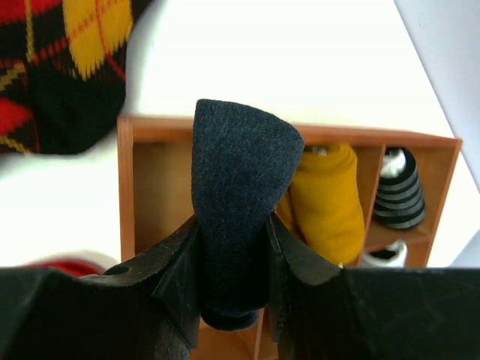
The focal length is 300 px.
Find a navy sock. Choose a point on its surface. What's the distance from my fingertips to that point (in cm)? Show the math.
Where the fingertips would meet: at (235, 215), depth ≈ 14.9 cm
Navy sock: at (247, 151), depth ≈ 11.2 cm
Forward = object depth - fingertip depth = 11.2 - 14.9 = -3.7 cm
Right of the fingertips ≈ 0.6 cm
Down from the fingertips ≈ -2.9 cm
Distance = sqrt(forward^2 + right^2 + down^2) = sqrt((-3.7)^2 + 0.6^2 + (-2.9)^2) = 4.7 cm
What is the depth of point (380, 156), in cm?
20.6
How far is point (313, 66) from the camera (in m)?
0.216
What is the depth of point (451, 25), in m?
0.214
